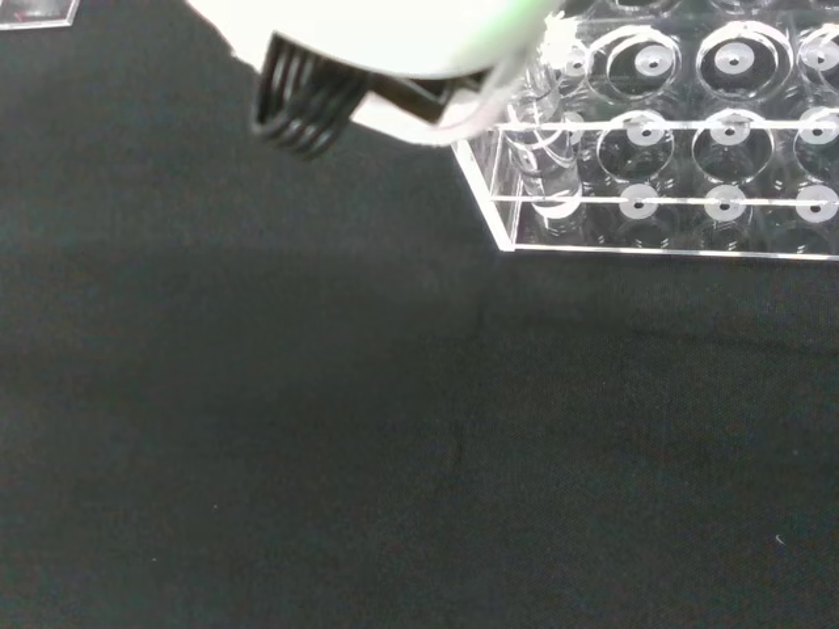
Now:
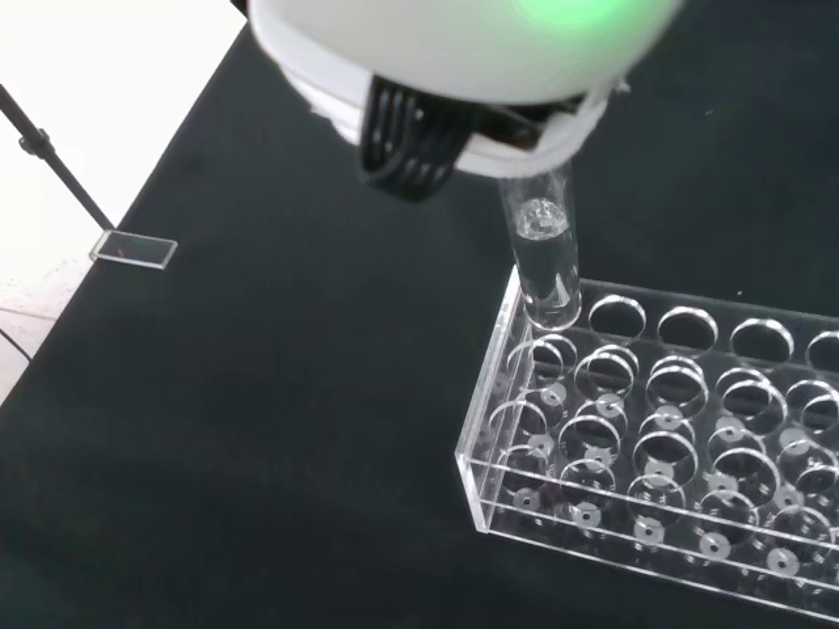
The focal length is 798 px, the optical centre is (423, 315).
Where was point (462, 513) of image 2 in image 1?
[478, 230]
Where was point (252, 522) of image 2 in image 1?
[227, 292]
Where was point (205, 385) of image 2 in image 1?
[142, 148]
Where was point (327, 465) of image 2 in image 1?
[304, 211]
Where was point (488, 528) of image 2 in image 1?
[514, 244]
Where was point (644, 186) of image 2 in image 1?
out of view
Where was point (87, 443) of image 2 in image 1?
[21, 241]
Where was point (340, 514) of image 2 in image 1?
[329, 263]
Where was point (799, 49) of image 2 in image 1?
out of view
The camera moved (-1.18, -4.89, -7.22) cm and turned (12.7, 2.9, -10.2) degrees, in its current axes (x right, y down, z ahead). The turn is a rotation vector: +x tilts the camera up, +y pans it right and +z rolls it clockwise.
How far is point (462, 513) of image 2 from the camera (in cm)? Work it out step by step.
Same point in image 1: (478, 230)
Lens distortion: small
With the camera's turn undone = (478, 230) rotated by (-12.7, -2.9, 10.2) degrees = (436, 414)
Parallax in y = 414 - 513 = -99 px
Pixels from centre = 414 - 315 = 99 px
Depth = (focal length * move down - pixels from centre * move ahead) / parallax = (798 * (-4.89) - 99 * (-7.22)) / (-99) = (-3902.22 - (-714.78)) / (-99) = -3187.44 / (-99) = 32.2 cm
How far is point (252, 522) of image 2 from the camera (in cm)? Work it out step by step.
Same point in image 1: (227, 292)
Lens distortion: small
With the camera's turn undone = (227, 292) rotated by (-12.7, -2.9, 10.2) degrees = (172, 431)
Parallax in y = 431 - 522 = -91 px
Pixels from centre = 431 - 315 = 116 px
Depth = (focal length * move down - pixels from centre * move ahead) / parallax = (798 * (-4.89) - 116 * (-7.22)) / (-91) = (-3902.22 - (-837.52)) / (-91) = -3064.7 / (-91) = 33.7 cm
